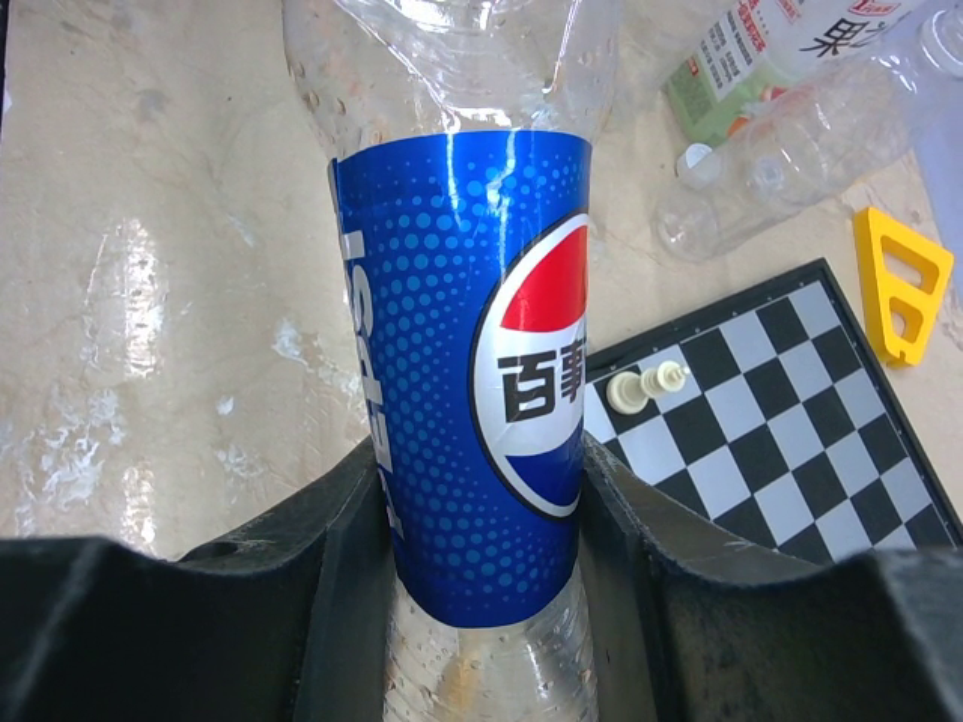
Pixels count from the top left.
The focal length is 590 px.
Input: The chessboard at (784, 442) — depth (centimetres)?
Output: 39.3 cm
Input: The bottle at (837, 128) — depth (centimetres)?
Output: 29.3 cm
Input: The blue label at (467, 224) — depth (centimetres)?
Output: 8.7 cm
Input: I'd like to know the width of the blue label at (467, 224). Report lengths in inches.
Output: 1.5 in
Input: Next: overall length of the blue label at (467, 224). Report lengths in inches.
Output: 3.3 in
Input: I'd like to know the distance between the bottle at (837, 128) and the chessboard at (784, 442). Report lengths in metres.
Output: 0.198 m
